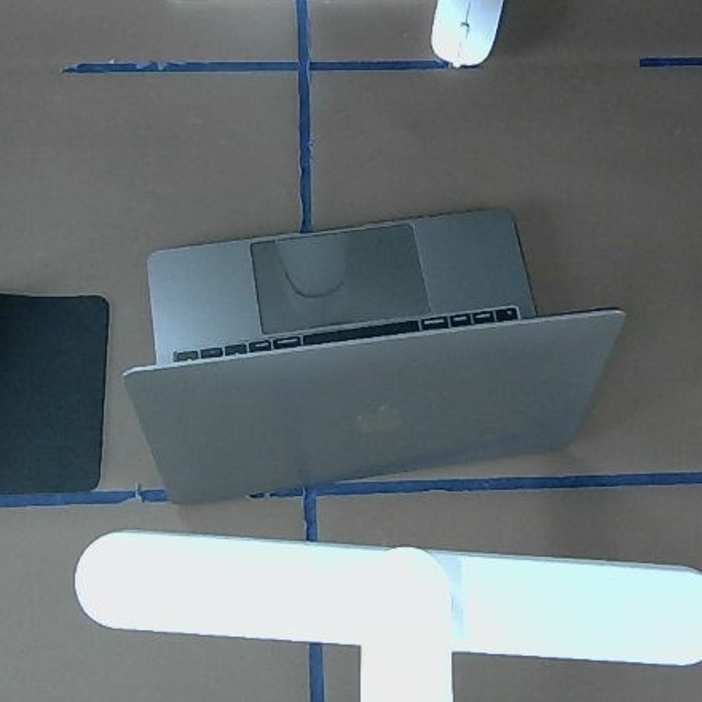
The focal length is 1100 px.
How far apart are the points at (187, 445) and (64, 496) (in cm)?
15.5
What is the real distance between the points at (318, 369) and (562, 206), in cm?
37.4
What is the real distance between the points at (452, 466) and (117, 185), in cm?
37.4
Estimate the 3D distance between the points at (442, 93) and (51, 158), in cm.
34.8
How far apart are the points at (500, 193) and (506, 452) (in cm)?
23.9
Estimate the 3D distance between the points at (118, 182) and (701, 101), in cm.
52.8
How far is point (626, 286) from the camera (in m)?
0.92
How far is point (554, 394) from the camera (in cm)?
75.4
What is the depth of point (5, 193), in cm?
92.8
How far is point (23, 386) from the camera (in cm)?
85.8
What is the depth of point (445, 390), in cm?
71.5
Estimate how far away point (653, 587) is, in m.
0.47
